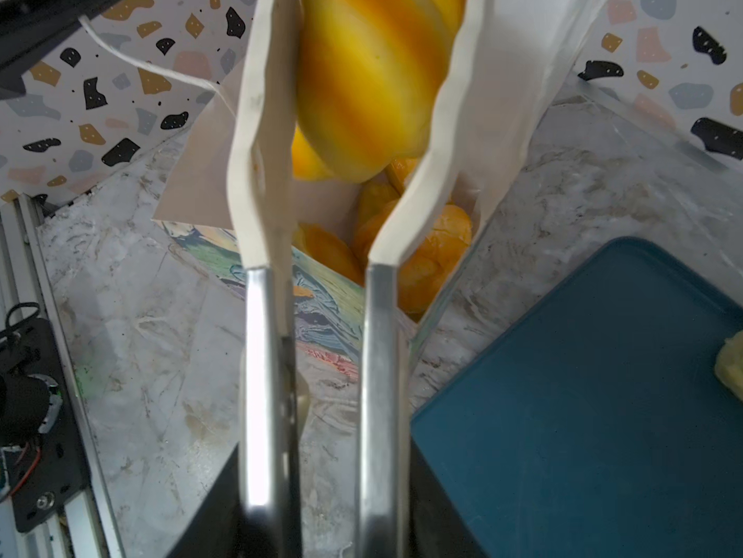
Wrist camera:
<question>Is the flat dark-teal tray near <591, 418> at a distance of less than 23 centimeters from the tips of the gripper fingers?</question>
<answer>No</answer>
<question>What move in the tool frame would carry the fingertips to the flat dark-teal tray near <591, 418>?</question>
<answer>Right by 22.9 centimeters, then down by 17.6 centimeters, then forward by 14.9 centimeters</answer>
